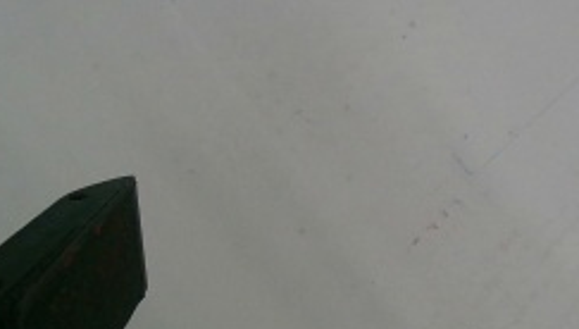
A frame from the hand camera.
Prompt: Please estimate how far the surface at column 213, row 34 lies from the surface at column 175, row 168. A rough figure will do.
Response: About 7cm apart.

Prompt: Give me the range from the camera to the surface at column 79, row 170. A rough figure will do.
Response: Looks like 24cm.

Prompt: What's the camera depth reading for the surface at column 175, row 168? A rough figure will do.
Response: Somewhere near 24cm.

